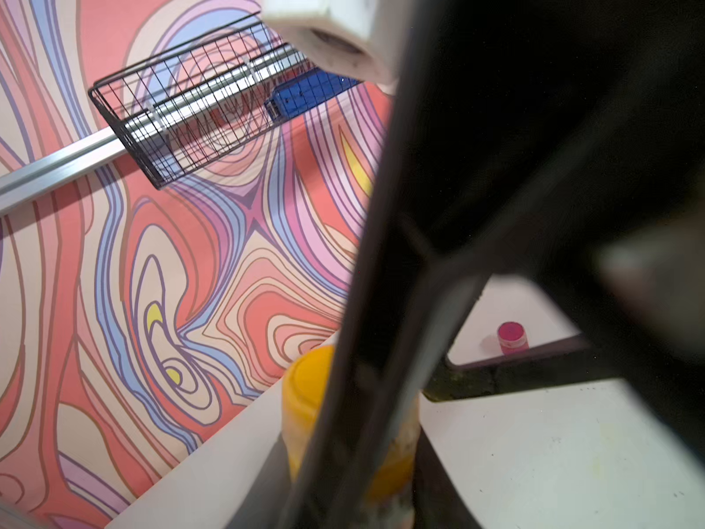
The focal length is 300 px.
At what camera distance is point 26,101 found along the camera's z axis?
1.199 ft

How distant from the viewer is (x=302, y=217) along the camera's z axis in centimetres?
55.9

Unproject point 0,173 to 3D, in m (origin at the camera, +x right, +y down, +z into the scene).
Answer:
(-0.449, -0.108, 0.366)

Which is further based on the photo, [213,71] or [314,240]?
[314,240]

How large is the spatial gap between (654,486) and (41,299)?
0.715 metres

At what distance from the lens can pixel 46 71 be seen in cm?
37.0

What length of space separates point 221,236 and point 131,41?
0.280 m

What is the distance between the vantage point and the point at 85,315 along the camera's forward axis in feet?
1.416

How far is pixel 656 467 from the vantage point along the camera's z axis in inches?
10.37

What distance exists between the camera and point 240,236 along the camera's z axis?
1.688 ft

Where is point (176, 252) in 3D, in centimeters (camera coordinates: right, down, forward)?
(-28.5, -1.9, 47.4)

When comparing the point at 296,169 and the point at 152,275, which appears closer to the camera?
the point at 152,275

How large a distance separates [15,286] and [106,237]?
12.0 centimetres

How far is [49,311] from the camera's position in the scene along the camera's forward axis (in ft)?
1.350

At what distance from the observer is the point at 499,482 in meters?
0.302

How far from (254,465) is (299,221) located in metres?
0.378

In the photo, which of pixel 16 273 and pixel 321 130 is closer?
pixel 16 273
